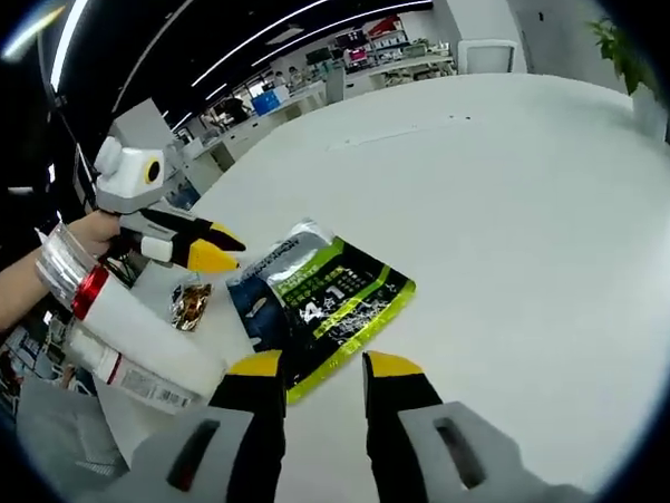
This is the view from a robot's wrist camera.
Is the gold packet seen at column 190, row 305 set back farther from the camera than the point at column 291, row 196?
Answer: No.
Which is the far one, the point at column 494, row 124 or the tubes seen at column 138, row 321? Use a full sentence.
Answer: Given the point at column 494, row 124 and the tubes seen at column 138, row 321, the farther one from the lens is the point at column 494, row 124.
Checking: how far is the point at column 256, row 128 from my camera right now? Use a full sentence.
Answer: From the viewpoint of this photo, the point at column 256, row 128 is 232.2 cm away.
Give the depth of the point at column 145, row 134 relative to the camera. Use a full sentence.
Answer: The range from the camera to the point at column 145, row 134 is 271.7 cm.
Would the point at column 366, row 165 be more than 20 cm from the camera in this shot?
Answer: Yes.
Can you tell me which is farther away, the point at column 340, row 346 or the point at column 497, row 350? Use a full sentence.
Answer: Looking at the point at column 340, row 346 and the point at column 497, row 350, the one further back is the point at column 340, row 346.
If you measured straight from the gold packet seen at column 190, row 305 to the tubes seen at column 138, row 321 with a ruler, what would you get? Use a full sentence.
Answer: Going straight from the gold packet seen at column 190, row 305 to the tubes seen at column 138, row 321 covers 15.2 cm.
